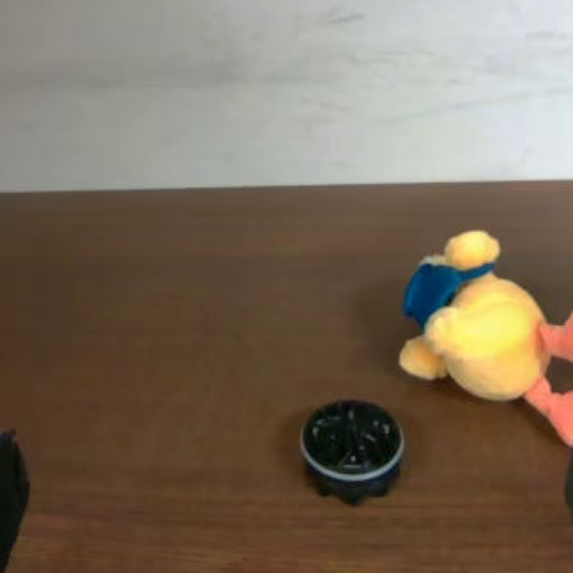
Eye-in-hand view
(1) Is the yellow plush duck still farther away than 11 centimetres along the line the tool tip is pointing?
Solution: yes
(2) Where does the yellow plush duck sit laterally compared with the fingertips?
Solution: 10.0 centimetres right
